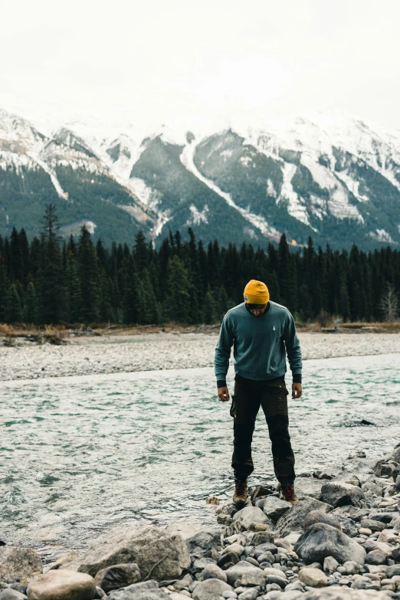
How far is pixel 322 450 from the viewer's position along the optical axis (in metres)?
10.2

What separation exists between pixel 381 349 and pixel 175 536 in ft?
116

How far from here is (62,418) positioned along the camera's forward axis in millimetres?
13734

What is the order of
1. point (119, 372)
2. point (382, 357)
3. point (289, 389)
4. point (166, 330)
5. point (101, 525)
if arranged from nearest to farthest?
1. point (101, 525)
2. point (289, 389)
3. point (119, 372)
4. point (382, 357)
5. point (166, 330)

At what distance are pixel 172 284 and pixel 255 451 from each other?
65125 millimetres

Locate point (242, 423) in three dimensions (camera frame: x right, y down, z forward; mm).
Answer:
(543, 1575, 7043)

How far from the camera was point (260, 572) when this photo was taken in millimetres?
4762

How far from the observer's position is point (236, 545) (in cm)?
540

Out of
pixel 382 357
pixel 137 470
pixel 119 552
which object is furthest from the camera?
pixel 382 357

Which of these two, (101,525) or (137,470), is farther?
(137,470)

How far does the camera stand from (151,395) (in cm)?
1781

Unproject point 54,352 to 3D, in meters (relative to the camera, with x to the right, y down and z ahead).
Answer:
(-8.74, 3.18, 33.22)

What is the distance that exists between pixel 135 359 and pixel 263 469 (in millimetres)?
21026

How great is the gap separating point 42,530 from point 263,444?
17.4 feet

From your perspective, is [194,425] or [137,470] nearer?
[137,470]

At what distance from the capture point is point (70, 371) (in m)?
24.7

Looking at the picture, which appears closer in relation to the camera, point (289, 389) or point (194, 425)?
point (194, 425)

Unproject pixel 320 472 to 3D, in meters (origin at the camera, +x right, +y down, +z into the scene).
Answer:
(1.80, 2.57, 8.23)

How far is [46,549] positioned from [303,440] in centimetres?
635

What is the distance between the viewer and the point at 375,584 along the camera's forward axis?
4391 mm

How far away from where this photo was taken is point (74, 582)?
4.38 meters

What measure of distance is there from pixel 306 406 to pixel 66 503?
8937 mm

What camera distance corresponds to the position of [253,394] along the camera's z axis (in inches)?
277
